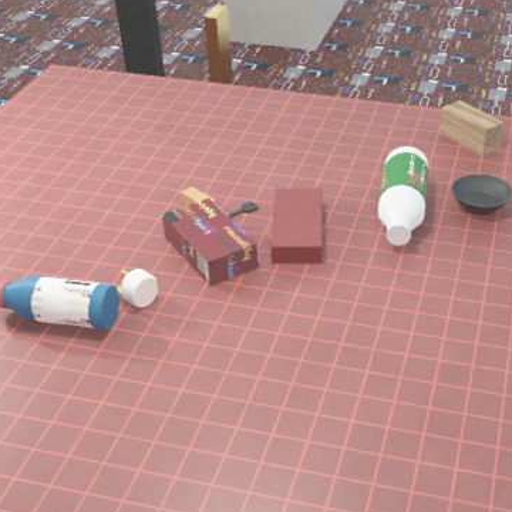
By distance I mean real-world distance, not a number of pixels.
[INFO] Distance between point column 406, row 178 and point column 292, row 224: 15.9 cm
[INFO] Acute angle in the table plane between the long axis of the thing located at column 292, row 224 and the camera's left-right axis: 87 degrees
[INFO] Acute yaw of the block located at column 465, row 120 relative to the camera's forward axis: 32 degrees
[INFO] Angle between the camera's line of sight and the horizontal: 36 degrees
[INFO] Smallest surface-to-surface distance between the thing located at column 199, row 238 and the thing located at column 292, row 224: 1.6 cm
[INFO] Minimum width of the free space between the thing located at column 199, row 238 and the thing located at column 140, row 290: 5.8 cm
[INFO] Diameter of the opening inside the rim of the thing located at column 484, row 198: 7.9 cm
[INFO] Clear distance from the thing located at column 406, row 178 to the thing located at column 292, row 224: 7.2 cm
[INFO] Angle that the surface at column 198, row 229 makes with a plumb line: 90 degrees
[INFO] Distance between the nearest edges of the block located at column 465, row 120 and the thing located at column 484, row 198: 9.4 cm
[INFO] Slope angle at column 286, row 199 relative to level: 0 degrees
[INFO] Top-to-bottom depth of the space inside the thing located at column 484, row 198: 2.0 cm
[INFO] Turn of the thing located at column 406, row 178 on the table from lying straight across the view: 79 degrees
